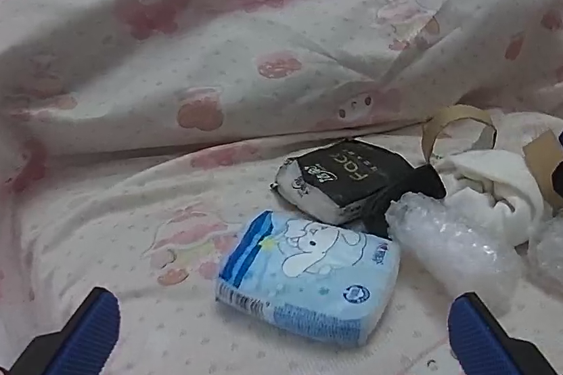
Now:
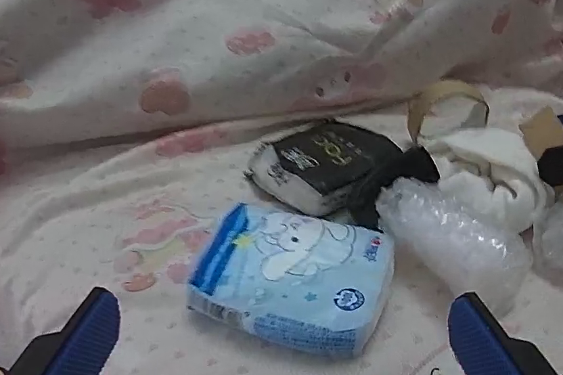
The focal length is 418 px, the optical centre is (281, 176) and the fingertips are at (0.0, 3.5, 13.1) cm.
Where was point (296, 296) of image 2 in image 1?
[310, 290]
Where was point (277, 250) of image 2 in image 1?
[296, 251]
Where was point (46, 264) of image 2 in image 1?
[85, 260]
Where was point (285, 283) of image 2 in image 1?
[302, 279]
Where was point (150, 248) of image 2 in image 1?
[183, 248]
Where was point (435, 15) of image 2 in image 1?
[451, 43]
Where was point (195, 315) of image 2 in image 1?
[222, 306]
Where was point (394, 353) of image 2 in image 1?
[394, 345]
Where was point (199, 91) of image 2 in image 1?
[231, 110]
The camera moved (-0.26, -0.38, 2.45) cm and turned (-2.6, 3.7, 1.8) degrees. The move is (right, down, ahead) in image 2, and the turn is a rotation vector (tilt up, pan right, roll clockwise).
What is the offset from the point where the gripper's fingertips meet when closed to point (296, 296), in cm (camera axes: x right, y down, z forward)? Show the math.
Same point in image 1: (310, 290)
Lens distortion: small
Corrected for the turn = (310, 290) rotated by (2.6, -3.7, -1.8) degrees = (286, 269)
Shift in y = 269 - 296 = -27 px
Pixels from centre = 269 - 176 = 93 px
Depth = (focal length * move down - pixels from centre * move ahead) / shift = (418 * (-0.38) - 93 * 2.45) / (-27) = (-158.84 - 227.85) / (-27) = -386.69 / (-27) = 14.3 cm
Right of the camera = (x - centre x) * depth / focal length = (296 - 281) * 14.3 / 418 = 0.5 cm
Down from the camera = (y - centre y) * depth / focal length = (296 - 176) * 14.3 / 418 = 4.1 cm
From the fingertips = (right, down, depth) - fingertips = (0.5, 4.1, 14.3) - (0.0, 3.5, 13.1) = (0.5, 0.6, 1.2) cm
Between the fingers? maybe
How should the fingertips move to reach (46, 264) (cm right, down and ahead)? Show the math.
Same point in image 1: (85, 260)
Lens distortion: too large to triangulate
Depth by eye: about 19.3 cm
Right of the camera: about -12.5 cm
Down from the camera: about 4.7 cm
From the fingertips = (right, down, depth) - fingertips = (-12.5, 4.7, 19.3) - (0.0, 3.5, 13.1) = (-12.5, 1.2, 6.2) cm
Between the fingers? no
